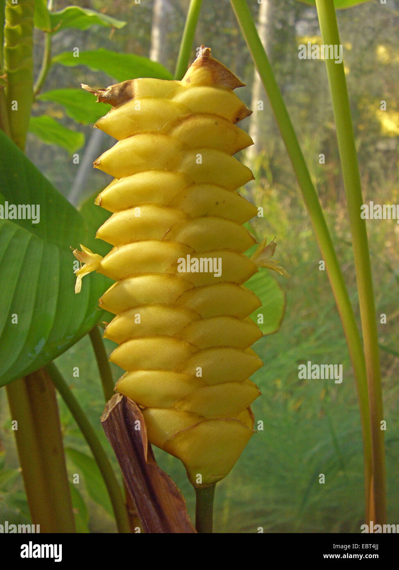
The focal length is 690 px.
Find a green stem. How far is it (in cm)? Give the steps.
Location: (93, 448)
Opposite edges: (52, 362), (130, 531)
Size in pixels = √((130 - 52)² + (531 - 362)²) = 186 px
True size ≈ 11.2 cm
Depth = focal length × true size / size in pixels = 690 × 11.2 / 186 = 41.5 cm
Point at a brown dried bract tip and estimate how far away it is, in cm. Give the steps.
Location: (211, 71)
Opposite edges: (191, 64), (245, 84)
Size in pixels = √((245 - 191)² + (84 - 64)²) = 58 px
True size ≈ 2.3 cm
Depth = focal length × true size / size in pixels = 690 × 2.3 / 58 = 27.4 cm
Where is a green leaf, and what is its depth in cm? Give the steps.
Location: (115, 64)
Opposite edges: (55, 55), (171, 74)
Size in pixels = √((171 - 55)² + (74 - 55)²) = 118 px
True size ≈ 9.5 cm
Depth = focal length × true size / size in pixels = 690 × 9.5 / 118 = 55.6 cm
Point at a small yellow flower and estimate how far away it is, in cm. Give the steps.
Location: (87, 265)
Opposite edges: (76, 292), (90, 249)
Size in pixels = √((90 - 76)² + (292 - 249)²) = 45 px
True size ≈ 1.9 cm
Depth = focal length × true size / size in pixels = 690 × 1.9 / 45 = 29.1 cm
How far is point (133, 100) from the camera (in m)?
0.281
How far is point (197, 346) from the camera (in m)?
0.277
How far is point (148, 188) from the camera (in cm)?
27.6
